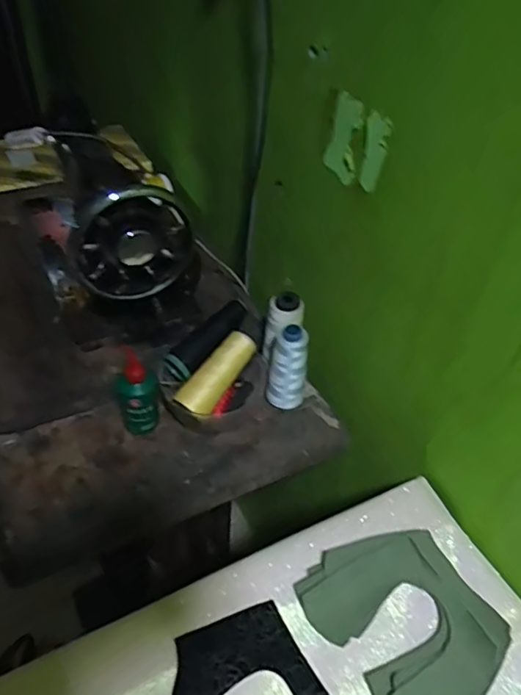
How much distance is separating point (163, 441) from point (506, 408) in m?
0.36

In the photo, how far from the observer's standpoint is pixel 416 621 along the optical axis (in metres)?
0.49

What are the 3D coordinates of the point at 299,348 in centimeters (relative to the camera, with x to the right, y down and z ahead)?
(4.3, 0.1, 60.0)

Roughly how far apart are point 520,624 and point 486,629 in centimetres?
3.9

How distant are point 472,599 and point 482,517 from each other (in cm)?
7.4

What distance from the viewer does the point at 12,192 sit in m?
0.93

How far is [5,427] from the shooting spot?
617mm

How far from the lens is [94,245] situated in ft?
1.90

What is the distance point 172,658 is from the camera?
0.46 m

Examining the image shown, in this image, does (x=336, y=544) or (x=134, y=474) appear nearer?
(x=336, y=544)

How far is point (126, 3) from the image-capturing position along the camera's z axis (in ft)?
3.08

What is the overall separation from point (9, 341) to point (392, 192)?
0.50 meters

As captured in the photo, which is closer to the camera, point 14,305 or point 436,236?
point 436,236

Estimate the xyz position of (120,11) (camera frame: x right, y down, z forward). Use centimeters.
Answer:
(-24.3, -58.4, 95.4)

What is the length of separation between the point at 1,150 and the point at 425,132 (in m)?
0.80

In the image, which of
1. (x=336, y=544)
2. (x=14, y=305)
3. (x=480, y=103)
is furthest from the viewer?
(x=14, y=305)

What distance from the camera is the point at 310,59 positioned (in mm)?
569

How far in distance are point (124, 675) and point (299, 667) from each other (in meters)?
0.14

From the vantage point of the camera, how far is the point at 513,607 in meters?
0.51

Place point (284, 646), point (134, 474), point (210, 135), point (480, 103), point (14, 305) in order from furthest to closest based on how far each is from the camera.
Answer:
point (210, 135), point (14, 305), point (134, 474), point (284, 646), point (480, 103)

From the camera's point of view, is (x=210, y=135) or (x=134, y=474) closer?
(x=134, y=474)

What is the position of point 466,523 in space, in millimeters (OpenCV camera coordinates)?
(208, 178, 555)

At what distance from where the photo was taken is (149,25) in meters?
0.98
